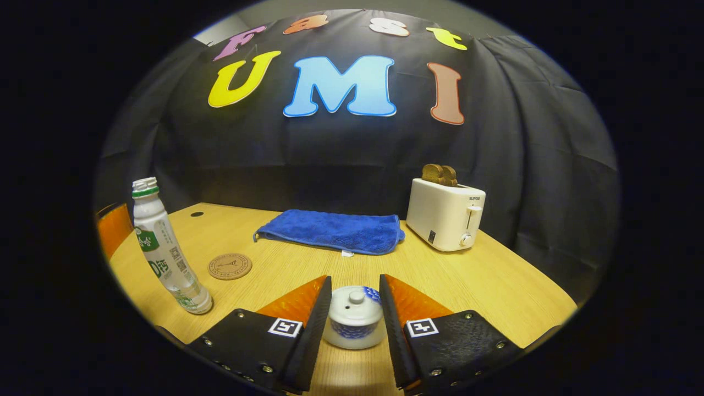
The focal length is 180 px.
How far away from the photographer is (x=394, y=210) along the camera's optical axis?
2.086ft

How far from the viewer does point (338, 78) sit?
0.49m

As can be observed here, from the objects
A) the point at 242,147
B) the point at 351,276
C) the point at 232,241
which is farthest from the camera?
the point at 242,147

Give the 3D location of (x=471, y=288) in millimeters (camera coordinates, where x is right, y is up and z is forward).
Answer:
(209, -172, 223)

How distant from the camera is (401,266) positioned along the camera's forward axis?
321mm

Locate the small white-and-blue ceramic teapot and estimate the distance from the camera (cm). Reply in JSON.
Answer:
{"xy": [353, 325], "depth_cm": 10.9}

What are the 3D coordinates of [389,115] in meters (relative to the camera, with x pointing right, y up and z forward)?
(0.126, 0.344, 0.537)

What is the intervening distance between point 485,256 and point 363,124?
580 mm

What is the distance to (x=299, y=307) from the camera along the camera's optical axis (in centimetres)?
9.1

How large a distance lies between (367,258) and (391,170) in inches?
14.61

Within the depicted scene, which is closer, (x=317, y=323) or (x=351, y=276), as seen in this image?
(x=317, y=323)

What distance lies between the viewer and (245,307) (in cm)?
16.9

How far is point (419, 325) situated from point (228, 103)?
85.3 cm

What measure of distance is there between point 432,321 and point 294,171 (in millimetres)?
599

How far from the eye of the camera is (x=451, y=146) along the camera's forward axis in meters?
0.58

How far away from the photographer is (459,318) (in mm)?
61

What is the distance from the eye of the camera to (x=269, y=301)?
19.6 cm

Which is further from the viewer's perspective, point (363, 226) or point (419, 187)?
point (419, 187)
